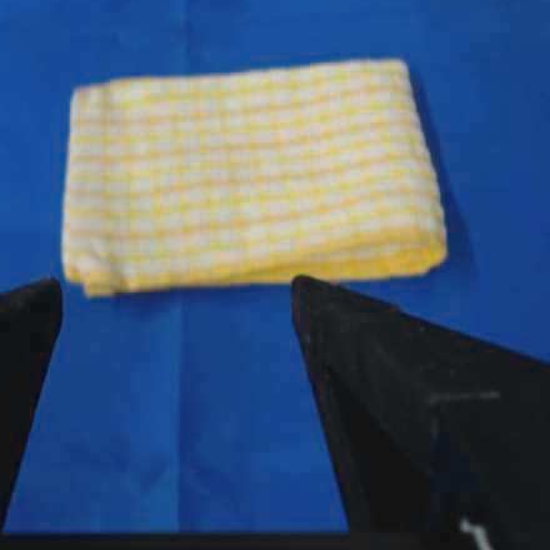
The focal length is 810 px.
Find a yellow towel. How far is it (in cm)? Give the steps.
Location: (271, 176)
Endpoints: (65, 191), (430, 165)
Apparent size = √((430 − 65)² + (191 − 165)²) = 366 px
Actual size ≈ 18.4 cm
Depth = focal length × actual size / apparent size = 810 × 18.4 / 366 = 40.7 cm
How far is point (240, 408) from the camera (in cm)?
35.0
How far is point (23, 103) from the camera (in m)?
0.487
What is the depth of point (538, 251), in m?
0.370
